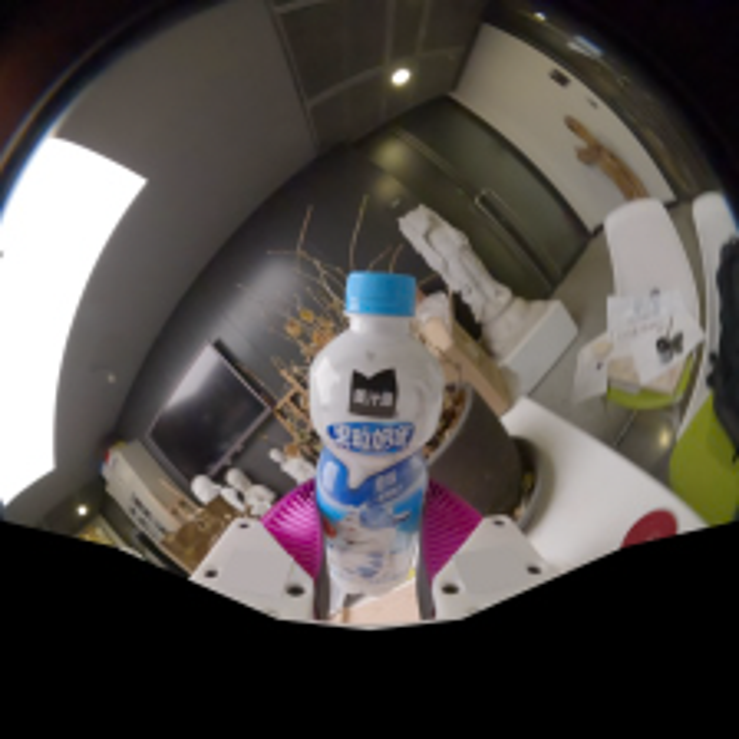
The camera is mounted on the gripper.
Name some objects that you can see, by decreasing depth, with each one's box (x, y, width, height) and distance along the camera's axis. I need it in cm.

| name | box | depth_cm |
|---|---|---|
| flat screen television | [145, 343, 126, 145] | 249.2 |
| white statue | [271, 449, 46, 36] | 234.4 |
| white statue | [399, 205, 149, 155] | 188.3 |
| white pedestal | [498, 300, 79, 99] | 180.3 |
| dark plant pot | [429, 386, 96, 129] | 35.0 |

